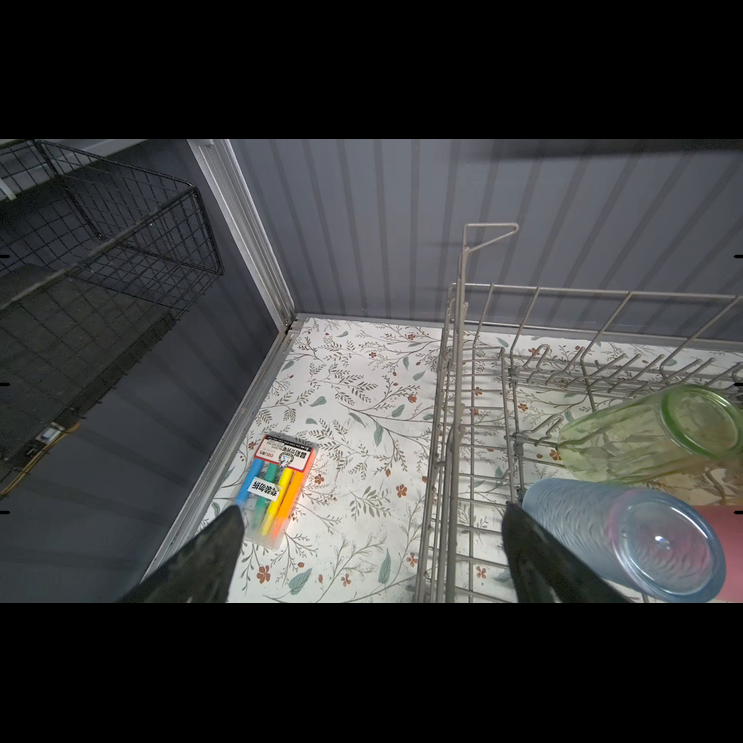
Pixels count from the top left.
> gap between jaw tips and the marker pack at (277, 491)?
approx. 0.339 m
